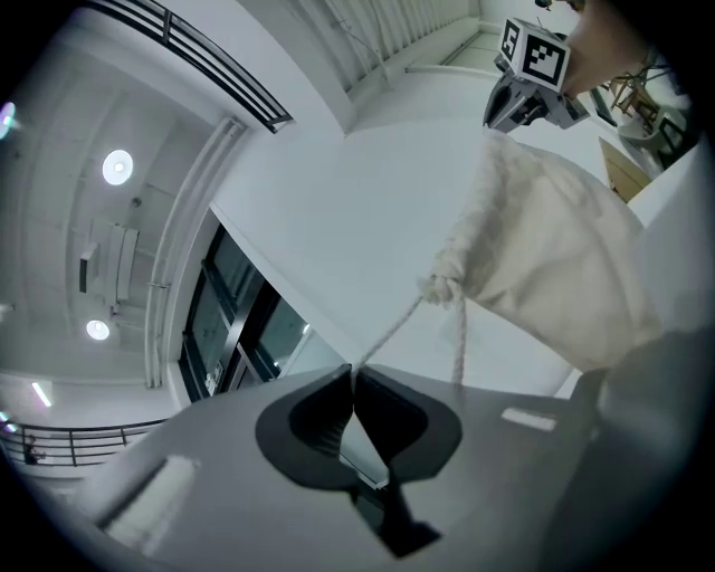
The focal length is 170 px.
In the actual world, point <325, 213> is how far from point <316, 340>, in centimeters? Reply in plain English.
=> 91.0 cm
ok so point <284, 143> and point <371, 229>, which one is further away from the camera in this shot
Reply in plain English.
=> Point <284, 143>, it's more distant.
How far apart, point to point, are point <284, 143> and point <221, 249>, in centimeters? Reply in plain English.
=> approx 214.3 cm
From where this photo was taken, how far away is point <320, 254>, in centimeters? Reply in plain English.
=> Its depth is about 90.3 cm.
How far does the camera sit from point <221, 249>, in centimeters? Reply in plain English.
=> Approximately 250.7 cm.
Distance, point <320, 254> to point <327, 208>, in centimeters? Reply in plain English.
=> ~28.6 cm
